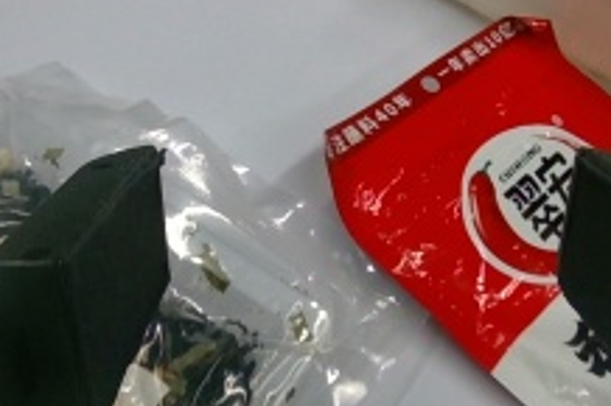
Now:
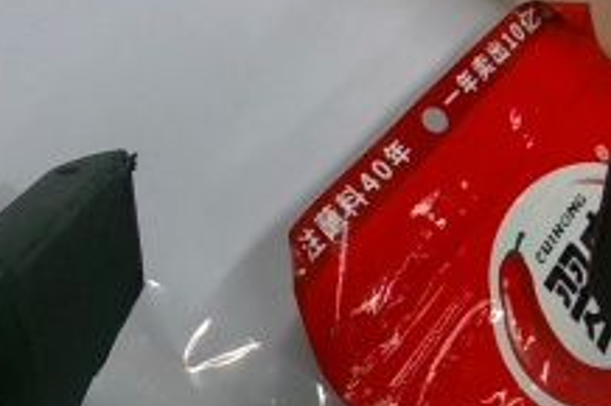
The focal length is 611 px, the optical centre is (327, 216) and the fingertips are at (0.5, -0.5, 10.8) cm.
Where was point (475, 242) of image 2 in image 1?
[454, 161]
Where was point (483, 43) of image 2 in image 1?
[470, 41]
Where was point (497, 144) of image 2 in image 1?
[475, 105]
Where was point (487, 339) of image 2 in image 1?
[458, 219]
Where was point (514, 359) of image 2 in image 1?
[476, 235]
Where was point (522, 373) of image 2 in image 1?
[481, 244]
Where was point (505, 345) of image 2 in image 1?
[470, 225]
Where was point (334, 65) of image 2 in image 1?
[365, 58]
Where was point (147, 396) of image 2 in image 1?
[226, 224]
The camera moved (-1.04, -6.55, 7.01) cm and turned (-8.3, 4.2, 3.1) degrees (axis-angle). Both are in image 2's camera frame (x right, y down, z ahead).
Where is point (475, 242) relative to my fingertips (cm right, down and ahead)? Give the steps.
In image 1: (454, 161)
Lens distortion: small
Corrected for the turn = (454, 161) rotated by (8.3, -4.2, -3.1) degrees = (405, 65)
Shift in y = 65 − 242 = -177 px
Pixels from centre = 65 − 216 = -151 px
Depth = (focal length × move down − pixels from centre × move ahead) / shift = (611 × (-6.55) − (-151) × 7.01) / (-177) = (-4002.05 − (-1058.51)) / (-177) = -2943.54 / (-177) = 16.6 cm
Right of the camera = (x − centre x) × depth / focal length = (475 − 327) × 16.6 / 611 = 4.0 cm
Down from the camera = (y − centre y) × depth / focal length = (242 − 216) × 16.6 / 611 = 0.7 cm
From the fingertips = (right, down, depth) − fingertips = (4.0, 0.7, 16.6) − (0.5, -0.5, 10.8) = (3.5, 1.2, 5.8) cm
Would the fingertips close on that exact spot? no
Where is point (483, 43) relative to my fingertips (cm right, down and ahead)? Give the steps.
In image 1: (470, 41)
Lens distortion: small
Corrected for the turn = (470, 41) rotated by (8.3, -4.2, -3.1) degrees = (417, -63)
Shift in y = -63 − 43 = -106 px
Pixels from centre = -63 − 216 = -279 px
Depth = (focal length × move down − pixels from centre × move ahead) / shift = (611 × (-6.55) − (-279) × 7.01) / (-106) = (-4002.05 − (-1955.79)) / (-106) = -2046.26 / (-106) = 19.3 cm
Right of the camera = (x − centre x) × depth / focal length = (483 − 327) × 19.3 / 611 = 4.9 cm
Down from the camera = (y − centre y) × depth / focal length = (43 − 216) × 19.3 / 611 = -5.5 cm
From the fingertips = (right, down, depth) − fingertips = (4.9, -5.5, 19.3) − (0.5, -0.5, 10.8) = (4.4, -5.0, 8.5) cm
Would the fingertips close on that exact spot? no
